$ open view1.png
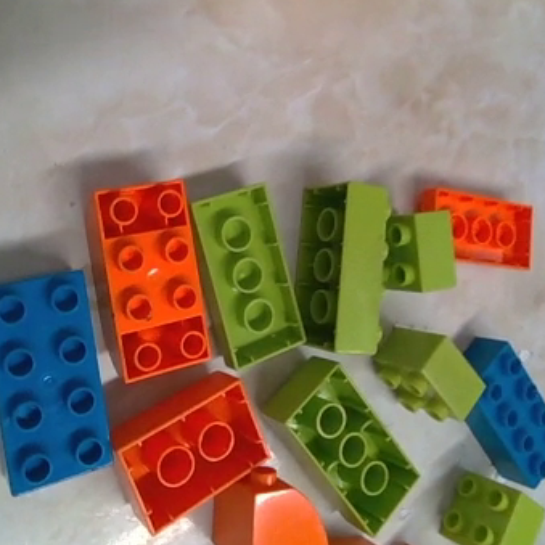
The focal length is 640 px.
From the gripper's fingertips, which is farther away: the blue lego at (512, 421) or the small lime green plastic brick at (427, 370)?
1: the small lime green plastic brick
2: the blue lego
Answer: 2
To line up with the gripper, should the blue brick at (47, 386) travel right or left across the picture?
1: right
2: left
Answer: 1
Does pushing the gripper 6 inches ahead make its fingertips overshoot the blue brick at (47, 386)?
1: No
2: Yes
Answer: 2
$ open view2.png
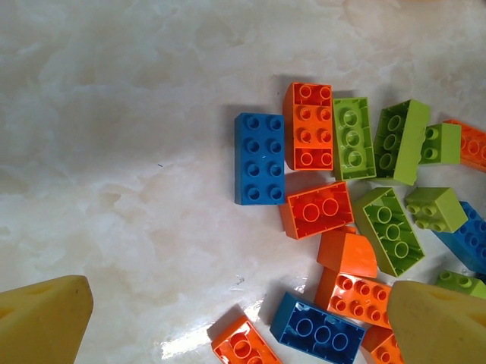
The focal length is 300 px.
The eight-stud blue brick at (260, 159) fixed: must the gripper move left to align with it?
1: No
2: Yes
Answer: 1
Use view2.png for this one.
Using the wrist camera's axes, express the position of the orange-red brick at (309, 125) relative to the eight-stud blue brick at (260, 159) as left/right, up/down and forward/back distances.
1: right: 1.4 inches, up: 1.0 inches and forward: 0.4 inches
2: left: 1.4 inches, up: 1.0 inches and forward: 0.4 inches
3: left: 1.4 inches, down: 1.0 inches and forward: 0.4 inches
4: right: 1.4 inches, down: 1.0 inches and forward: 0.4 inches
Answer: 1
